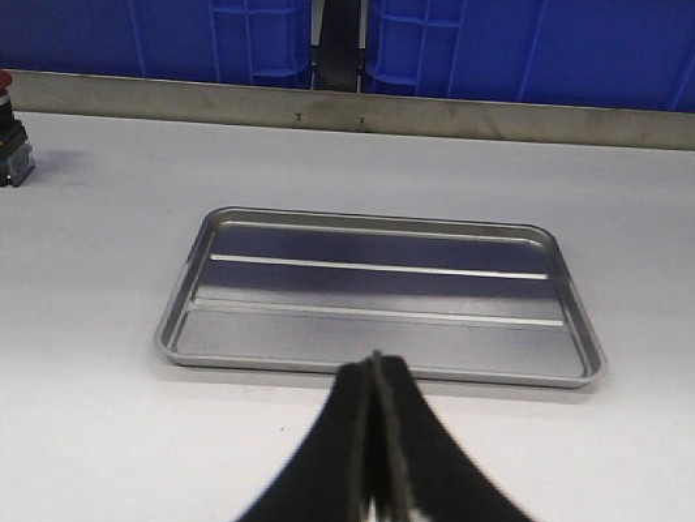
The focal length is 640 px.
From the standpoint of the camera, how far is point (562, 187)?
0.514 m

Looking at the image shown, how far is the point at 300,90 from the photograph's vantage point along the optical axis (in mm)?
560

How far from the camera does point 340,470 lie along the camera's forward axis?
8.0cm

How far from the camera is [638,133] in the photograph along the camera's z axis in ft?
1.884

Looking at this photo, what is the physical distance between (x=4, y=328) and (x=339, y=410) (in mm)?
319

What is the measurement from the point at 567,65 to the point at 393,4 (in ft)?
0.524

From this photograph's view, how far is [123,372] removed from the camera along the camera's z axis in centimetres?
33.4

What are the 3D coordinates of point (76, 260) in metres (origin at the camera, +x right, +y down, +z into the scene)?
(-0.168, -0.001, 0.406)

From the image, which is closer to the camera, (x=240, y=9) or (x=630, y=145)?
(x=240, y=9)

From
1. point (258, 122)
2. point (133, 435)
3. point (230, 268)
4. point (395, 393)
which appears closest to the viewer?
point (395, 393)

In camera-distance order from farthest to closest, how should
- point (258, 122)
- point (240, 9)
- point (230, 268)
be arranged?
point (258, 122) → point (240, 9) → point (230, 268)

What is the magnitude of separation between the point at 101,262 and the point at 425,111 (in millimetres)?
307

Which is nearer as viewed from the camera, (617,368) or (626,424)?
(626,424)

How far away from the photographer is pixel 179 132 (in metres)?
0.559

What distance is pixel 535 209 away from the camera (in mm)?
484

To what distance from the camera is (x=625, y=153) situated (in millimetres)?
571

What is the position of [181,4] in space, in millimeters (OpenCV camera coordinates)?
(-134, -208, 519)

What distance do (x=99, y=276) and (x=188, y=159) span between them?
0.511 ft

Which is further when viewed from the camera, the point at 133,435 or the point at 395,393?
the point at 133,435

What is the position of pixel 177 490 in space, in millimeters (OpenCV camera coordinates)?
(-72, 97, 282)

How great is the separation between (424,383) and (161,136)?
0.338m

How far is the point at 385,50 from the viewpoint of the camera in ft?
1.780

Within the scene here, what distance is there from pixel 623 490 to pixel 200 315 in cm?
23.1
